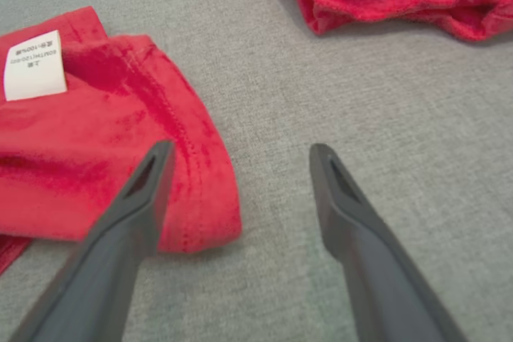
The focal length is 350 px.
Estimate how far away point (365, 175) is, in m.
0.128
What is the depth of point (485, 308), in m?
0.097
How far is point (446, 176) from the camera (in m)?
0.124
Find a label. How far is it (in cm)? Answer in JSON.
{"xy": [34, 67], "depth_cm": 15.3}
